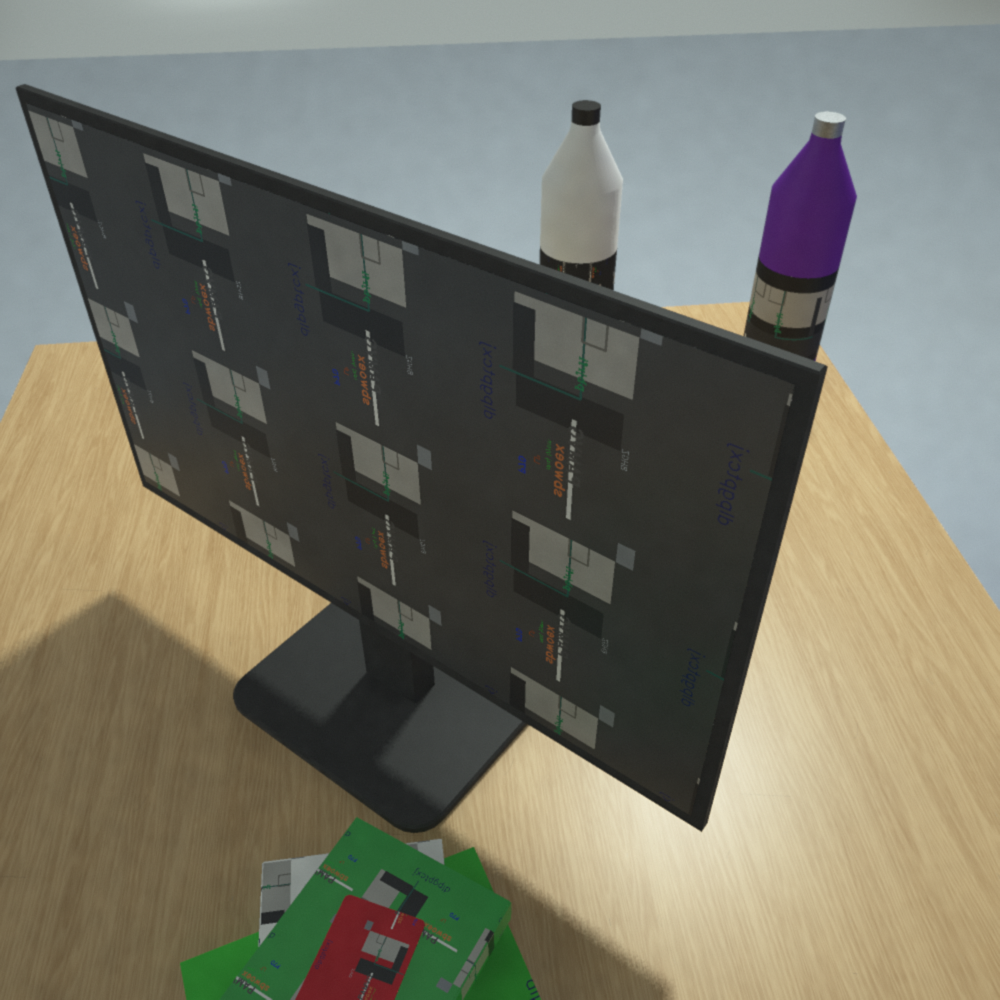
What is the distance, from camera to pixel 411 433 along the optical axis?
0.58 meters

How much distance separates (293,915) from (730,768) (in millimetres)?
355

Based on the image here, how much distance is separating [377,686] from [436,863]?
8.52 inches

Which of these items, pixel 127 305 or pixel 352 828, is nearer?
pixel 352 828

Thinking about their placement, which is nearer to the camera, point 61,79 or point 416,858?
point 416,858

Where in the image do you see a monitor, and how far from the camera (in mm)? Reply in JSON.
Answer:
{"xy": [438, 468], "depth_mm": 586}

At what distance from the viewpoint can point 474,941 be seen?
0.58 meters

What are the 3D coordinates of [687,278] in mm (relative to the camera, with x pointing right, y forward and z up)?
(596, 3079, 704)

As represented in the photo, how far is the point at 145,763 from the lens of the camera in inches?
30.31

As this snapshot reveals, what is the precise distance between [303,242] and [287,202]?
0.02m

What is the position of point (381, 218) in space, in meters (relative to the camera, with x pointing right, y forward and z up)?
(-0.061, 0.500, 0.145)

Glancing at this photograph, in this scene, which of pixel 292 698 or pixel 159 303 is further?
pixel 292 698

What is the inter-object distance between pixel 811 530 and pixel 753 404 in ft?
1.95

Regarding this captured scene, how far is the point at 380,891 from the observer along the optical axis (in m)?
0.61

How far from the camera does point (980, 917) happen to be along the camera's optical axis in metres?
0.68

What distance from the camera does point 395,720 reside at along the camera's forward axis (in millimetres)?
788

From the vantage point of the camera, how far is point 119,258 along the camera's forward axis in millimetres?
686

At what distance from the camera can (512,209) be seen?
3461 millimetres
